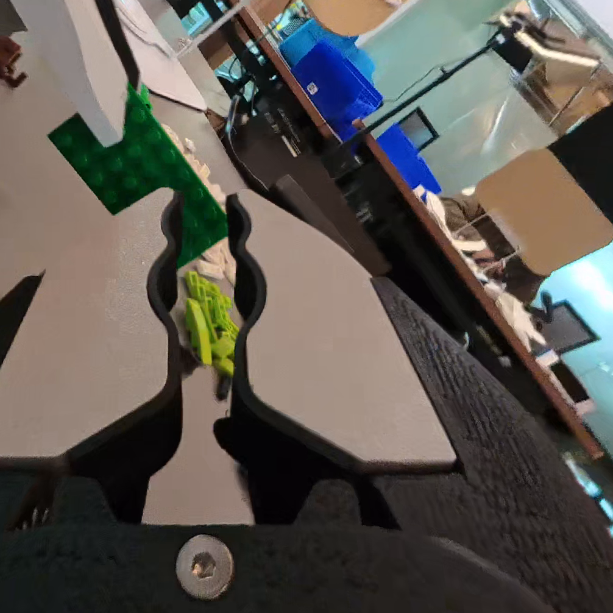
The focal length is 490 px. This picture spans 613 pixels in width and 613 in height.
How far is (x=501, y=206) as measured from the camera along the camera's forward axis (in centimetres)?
163.4

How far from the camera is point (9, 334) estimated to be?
0.247 ft

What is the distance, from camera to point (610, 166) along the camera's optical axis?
1.476 m

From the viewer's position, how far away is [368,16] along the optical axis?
0.457 meters

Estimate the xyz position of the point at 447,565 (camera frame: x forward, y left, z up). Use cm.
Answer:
(5.9, -1.3, -2.5)

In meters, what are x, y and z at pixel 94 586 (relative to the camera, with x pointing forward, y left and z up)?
(0.050, 0.022, -0.027)

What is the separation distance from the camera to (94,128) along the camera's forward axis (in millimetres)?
132

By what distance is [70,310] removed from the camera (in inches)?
3.21

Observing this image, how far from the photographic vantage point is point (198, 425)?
8.33 inches

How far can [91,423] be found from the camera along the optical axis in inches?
2.63

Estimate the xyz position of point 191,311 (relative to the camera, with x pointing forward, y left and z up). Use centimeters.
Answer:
(23.8, 5.9, -0.1)

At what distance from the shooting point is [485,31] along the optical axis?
12.179 ft
